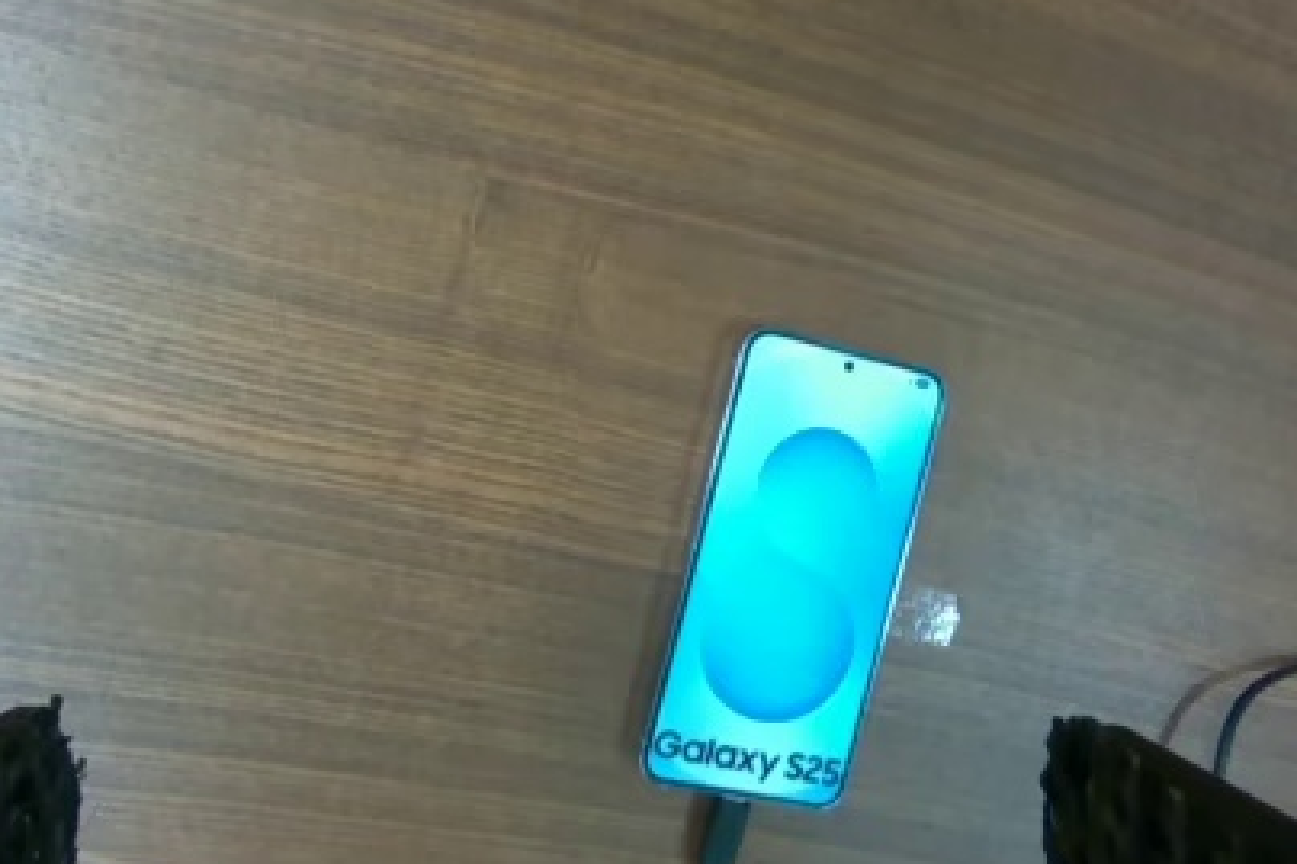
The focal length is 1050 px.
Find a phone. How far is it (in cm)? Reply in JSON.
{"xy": [829, 422], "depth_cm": 32.8}
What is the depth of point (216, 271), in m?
0.30
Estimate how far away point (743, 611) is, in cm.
32.8
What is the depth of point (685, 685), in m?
0.33
